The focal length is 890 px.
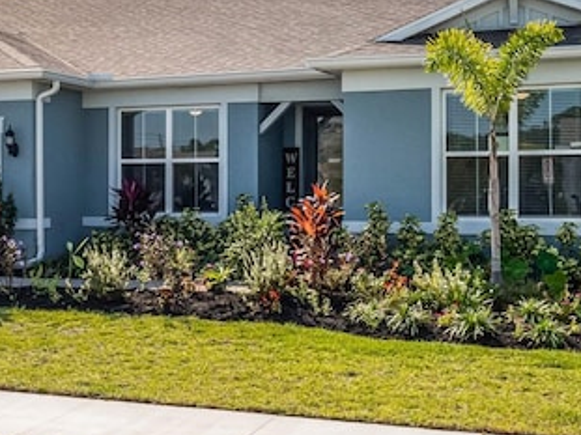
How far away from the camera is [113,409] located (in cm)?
722

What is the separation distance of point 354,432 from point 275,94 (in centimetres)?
871

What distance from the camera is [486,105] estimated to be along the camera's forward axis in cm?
1112

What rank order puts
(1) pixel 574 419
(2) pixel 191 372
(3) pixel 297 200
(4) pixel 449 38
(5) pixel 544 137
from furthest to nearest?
(3) pixel 297 200 → (5) pixel 544 137 → (4) pixel 449 38 → (2) pixel 191 372 → (1) pixel 574 419

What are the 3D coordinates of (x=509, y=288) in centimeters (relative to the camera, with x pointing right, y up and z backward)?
(256, -81, -1095)

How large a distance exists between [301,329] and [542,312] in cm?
257

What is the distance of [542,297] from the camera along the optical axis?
35.6 feet

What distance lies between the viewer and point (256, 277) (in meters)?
11.0

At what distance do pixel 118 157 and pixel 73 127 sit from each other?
94 centimetres

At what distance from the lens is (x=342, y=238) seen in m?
12.8

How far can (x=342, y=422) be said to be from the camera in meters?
6.94

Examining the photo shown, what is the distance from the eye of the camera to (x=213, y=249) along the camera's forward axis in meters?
13.8

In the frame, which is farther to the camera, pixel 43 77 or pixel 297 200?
pixel 297 200

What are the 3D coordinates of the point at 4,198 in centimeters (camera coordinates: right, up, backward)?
(-453, 28, -1373)

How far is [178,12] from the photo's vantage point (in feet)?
58.0

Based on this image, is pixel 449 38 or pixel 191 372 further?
pixel 449 38

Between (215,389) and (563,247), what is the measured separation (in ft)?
21.3

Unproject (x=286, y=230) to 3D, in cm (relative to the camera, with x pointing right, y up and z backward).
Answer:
(-7, -20, -1440)

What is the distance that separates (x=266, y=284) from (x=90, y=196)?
18.2ft

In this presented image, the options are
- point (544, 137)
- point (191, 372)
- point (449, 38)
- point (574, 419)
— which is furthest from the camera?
point (544, 137)

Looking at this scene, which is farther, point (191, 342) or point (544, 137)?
point (544, 137)

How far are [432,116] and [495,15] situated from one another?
2.01m

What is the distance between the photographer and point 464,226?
42.6 feet
